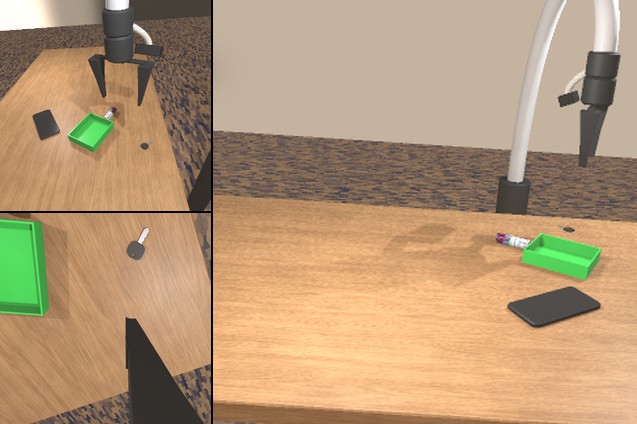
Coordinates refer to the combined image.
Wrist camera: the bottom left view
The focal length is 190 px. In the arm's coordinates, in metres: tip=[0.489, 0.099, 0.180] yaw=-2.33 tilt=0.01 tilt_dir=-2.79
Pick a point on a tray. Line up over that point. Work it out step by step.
Tray: at (8, 266)
Going straight down, the gripper lands at: (90, 266)
Gap right in the image ≈ -0.118 m
Gap up in the image ≈ 0.001 m
Image right, in the arm's axes = (cos(yaw), sin(yaw)) = (cos(-2.33), sin(-2.33)) = (-0.688, -0.725)
Image up, in the arm's axes = (-sin(yaw), cos(yaw)) = (0.725, -0.688)
Move = gap right · image right + gap up · image up = -0.118 · (-0.688, -0.725) + 0.001 · (0.725, -0.688) = (0.082, 0.085) m
Goal = tip + move = (0.489, 0.099) + (0.082, 0.085) = (0.571, 0.184) m
Length of the move = √(0.082² + 0.085²) = 0.118 m
Lined up before moving (within 0.02 m)? 0.118 ≥ 0.02, so no
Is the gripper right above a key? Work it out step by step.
Key: at (137, 247)
Going straight down, the gripper lands at: (90, 266)
Gap right in the image ≈ 0.067 m
Gap up in the image ≈ 0.027 m
Image right, in the arm's axes = (cos(yaw), sin(yaw)) = (cos(-2.33), sin(-2.33)) = (-0.688, -0.725)
Image up, in the arm's axes = (-sin(yaw), cos(yaw)) = (0.725, -0.688)
Move = gap right · image right + gap up · image up = 0.067 · (-0.688, -0.725) + 0.027 · (0.725, -0.688) = (-0.027, -0.067) m
Goal = tip + move = (0.489, 0.099) + (-0.027, -0.067) = (0.462, 0.032) m
Length of the move = √((-0.027)² + (-0.067)²) = 0.072 m
Lined up (within 0.02 m)? 0.072 ≥ 0.02, so no
